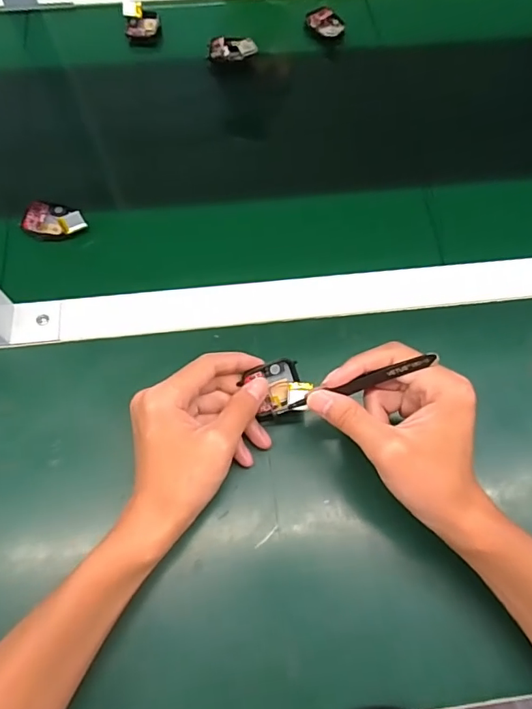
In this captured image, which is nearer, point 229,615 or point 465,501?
point 465,501

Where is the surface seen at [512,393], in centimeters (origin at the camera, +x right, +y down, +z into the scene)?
(20.6, 3.3, 41.3)

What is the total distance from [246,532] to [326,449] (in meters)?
0.09

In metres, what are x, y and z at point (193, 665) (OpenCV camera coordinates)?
(-0.050, 0.216, 0.342)

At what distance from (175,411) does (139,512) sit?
0.226 ft

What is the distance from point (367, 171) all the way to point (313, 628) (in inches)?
46.87

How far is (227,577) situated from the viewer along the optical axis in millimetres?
361

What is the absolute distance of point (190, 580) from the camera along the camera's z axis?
0.36 metres

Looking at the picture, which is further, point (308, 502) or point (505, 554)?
point (308, 502)

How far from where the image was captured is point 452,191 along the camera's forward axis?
1287 millimetres

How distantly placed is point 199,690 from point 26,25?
70.9cm

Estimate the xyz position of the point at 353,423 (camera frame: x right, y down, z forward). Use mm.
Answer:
(57, 45, 322)

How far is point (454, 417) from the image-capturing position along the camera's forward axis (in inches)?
12.16

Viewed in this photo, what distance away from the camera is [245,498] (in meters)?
0.38

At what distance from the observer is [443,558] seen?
1.182ft

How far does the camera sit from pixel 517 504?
383mm

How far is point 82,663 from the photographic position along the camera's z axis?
1.019 feet

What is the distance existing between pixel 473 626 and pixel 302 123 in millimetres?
1176

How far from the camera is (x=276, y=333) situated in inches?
17.13

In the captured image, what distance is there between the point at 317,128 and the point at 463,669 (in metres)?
1.21
